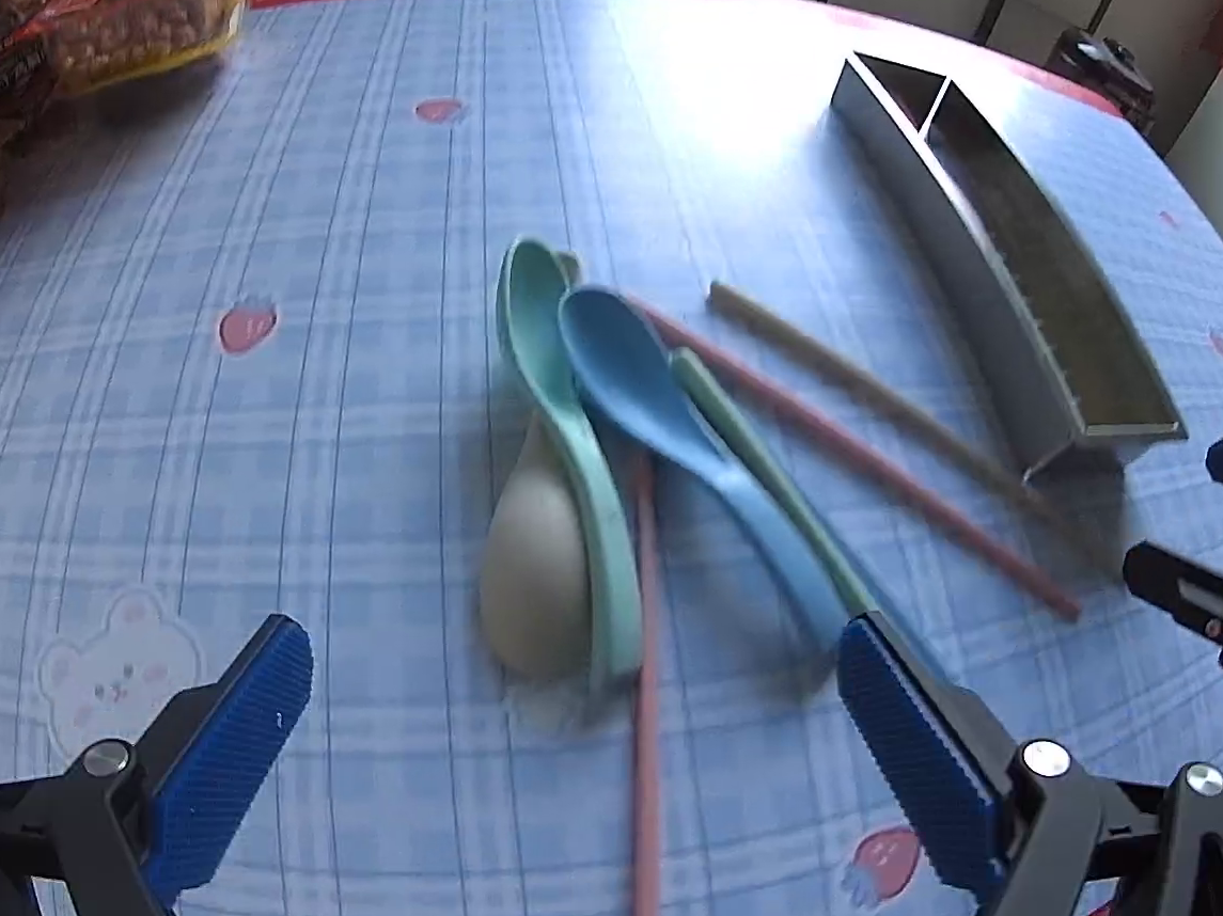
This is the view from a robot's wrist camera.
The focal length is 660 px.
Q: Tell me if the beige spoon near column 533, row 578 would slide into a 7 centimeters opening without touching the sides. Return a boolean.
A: true
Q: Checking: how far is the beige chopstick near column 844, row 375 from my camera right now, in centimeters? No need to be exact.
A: about 24 centimeters
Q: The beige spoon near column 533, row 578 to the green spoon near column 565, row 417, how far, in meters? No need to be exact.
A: about 0.05 meters
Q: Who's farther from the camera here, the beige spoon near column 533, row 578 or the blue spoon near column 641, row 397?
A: the blue spoon
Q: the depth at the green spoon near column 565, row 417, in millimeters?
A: about 197 millimeters
